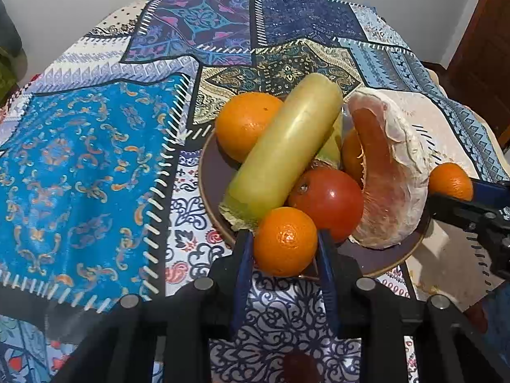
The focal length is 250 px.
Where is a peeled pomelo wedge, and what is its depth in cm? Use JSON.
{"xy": [395, 177], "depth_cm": 14.3}
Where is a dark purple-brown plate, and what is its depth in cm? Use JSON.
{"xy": [218, 168], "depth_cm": 19.2}
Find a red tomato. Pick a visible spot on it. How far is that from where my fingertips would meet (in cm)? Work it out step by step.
Where the fingertips would meet: pixel (286, 238), depth ~ 13.1 cm
Red tomato: pixel (325, 193), depth ~ 14.4 cm
Forward = object depth - fingertip depth = 14.4 - 13.1 = 1.3 cm
Right of the fingertips ~ 2.3 cm
Down from the fingertips ~ -2.2 cm
Total distance = sqrt(forward**2 + right**2 + down**2) = sqrt(1.3**2 + 2.3**2 + (-2.2)**2) = 3.4 cm
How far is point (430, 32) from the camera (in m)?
1.503
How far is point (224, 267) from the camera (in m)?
0.086
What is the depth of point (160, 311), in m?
0.061
